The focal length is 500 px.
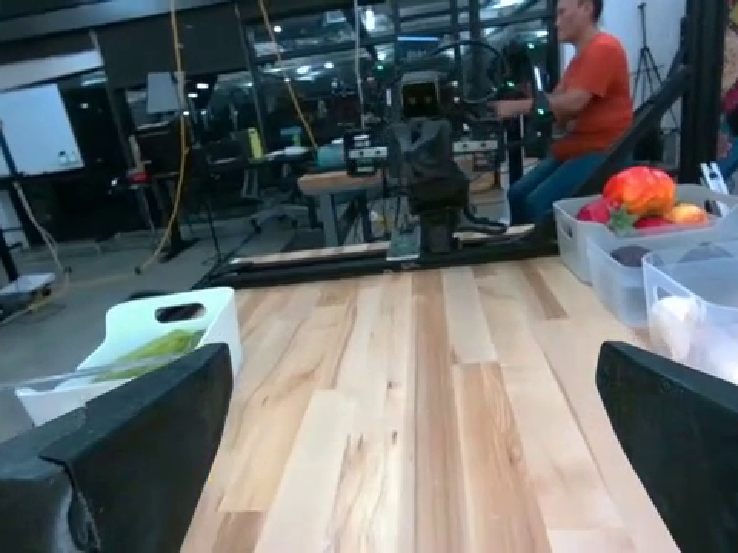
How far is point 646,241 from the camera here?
58.1 cm

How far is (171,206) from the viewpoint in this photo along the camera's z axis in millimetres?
4167

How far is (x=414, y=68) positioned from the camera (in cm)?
60.6

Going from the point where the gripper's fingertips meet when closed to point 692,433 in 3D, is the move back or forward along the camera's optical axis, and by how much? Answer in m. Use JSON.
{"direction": "back", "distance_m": 0.030}

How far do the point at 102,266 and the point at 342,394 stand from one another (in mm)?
4871

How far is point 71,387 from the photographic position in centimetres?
37.8

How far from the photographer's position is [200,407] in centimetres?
9.1

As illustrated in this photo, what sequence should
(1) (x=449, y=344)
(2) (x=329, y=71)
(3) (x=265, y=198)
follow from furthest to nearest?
(3) (x=265, y=198)
(2) (x=329, y=71)
(1) (x=449, y=344)

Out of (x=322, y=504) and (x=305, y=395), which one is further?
(x=305, y=395)

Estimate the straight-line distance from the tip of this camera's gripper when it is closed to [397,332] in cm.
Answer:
46.2

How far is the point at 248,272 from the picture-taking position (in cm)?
84.2

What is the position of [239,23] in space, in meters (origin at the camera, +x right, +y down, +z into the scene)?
(-0.995, -1.935, 3.812)

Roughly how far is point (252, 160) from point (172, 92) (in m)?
0.851

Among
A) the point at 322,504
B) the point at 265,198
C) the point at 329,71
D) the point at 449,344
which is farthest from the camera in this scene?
the point at 265,198

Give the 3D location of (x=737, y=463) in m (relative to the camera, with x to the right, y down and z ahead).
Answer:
(0.053, 0.027, 0.071)

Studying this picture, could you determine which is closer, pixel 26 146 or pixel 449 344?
pixel 449 344

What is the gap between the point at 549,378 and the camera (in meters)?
0.434

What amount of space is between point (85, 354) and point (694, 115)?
10.087 feet

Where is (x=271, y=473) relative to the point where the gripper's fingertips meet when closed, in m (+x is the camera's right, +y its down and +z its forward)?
(-0.084, 0.128, 0.262)

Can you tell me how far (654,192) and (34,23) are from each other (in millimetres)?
4935

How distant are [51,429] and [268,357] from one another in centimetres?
49.9

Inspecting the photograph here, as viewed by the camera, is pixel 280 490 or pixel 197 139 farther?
pixel 197 139

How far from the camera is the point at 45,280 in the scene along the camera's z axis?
4021 mm

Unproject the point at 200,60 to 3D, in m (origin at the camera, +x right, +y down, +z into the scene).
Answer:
(-1.309, -1.678, 3.870)

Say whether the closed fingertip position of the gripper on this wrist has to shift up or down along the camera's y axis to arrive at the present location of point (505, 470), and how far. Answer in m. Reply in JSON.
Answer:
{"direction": "down", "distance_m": 0.113}

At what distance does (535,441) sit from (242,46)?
412.3 centimetres

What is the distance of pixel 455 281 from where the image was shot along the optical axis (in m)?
0.696
